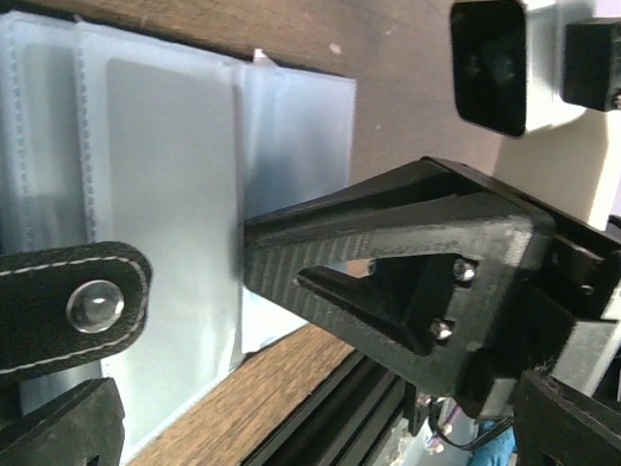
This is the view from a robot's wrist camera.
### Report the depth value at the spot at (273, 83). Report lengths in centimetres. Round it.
Roughly 15 cm

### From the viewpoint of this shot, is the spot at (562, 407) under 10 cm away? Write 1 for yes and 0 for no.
1

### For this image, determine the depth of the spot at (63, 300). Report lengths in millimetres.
Roughly 76 mm

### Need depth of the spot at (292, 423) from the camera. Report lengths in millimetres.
Roughly 224 mm

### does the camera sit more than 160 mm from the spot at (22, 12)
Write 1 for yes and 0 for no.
0

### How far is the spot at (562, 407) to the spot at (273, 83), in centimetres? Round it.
Roughly 12 cm

